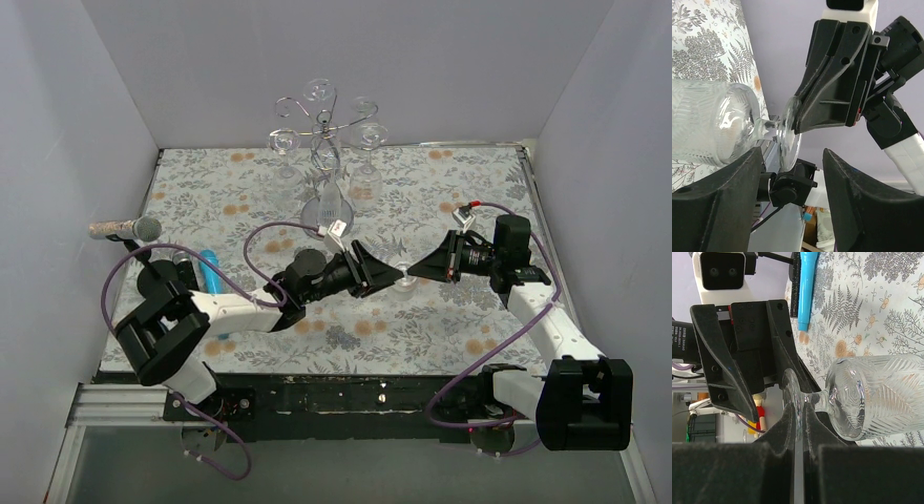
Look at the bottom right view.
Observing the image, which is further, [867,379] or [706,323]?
[706,323]

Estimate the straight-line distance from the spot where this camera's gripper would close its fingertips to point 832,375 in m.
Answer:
0.04

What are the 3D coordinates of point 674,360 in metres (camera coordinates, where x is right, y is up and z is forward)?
(-0.158, 0.022, 0.266)

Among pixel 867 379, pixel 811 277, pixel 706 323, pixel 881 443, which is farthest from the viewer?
pixel 811 277

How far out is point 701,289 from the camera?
0.696 feet

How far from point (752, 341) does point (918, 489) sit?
8.42 inches

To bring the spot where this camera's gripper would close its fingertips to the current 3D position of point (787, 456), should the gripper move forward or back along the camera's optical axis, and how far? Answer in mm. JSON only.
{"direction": "back", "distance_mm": 104}

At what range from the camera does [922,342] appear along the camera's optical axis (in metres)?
0.26

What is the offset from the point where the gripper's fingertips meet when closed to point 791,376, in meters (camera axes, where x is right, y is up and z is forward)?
(-0.008, 0.022, 0.035)

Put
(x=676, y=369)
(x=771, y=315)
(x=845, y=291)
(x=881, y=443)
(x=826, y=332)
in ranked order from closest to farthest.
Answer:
(x=771, y=315)
(x=881, y=443)
(x=676, y=369)
(x=845, y=291)
(x=826, y=332)

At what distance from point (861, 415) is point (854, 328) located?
0.926 feet

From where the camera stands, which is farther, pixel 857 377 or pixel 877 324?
pixel 877 324

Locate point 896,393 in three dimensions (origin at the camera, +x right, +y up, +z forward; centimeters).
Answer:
(6.7, -1.1, 13.9)

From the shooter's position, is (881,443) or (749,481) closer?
(749,481)

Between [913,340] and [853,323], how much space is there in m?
0.14

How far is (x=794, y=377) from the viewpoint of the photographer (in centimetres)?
18.3

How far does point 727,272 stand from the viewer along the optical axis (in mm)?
210

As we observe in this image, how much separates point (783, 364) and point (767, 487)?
0.17 metres

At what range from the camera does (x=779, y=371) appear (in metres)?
0.23

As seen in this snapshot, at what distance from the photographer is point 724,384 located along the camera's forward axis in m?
0.19

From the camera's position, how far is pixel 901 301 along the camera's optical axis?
0.941 ft

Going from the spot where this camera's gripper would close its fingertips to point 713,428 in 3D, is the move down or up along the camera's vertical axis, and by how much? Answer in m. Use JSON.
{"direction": "down", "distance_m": 0.673}

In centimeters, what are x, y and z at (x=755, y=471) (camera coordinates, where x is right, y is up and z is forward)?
(-0.7, -1.5, 3.2)

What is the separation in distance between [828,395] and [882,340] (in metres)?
0.20

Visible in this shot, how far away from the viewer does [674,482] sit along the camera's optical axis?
0.102 feet

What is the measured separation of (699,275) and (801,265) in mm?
397

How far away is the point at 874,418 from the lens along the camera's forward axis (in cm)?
13.6
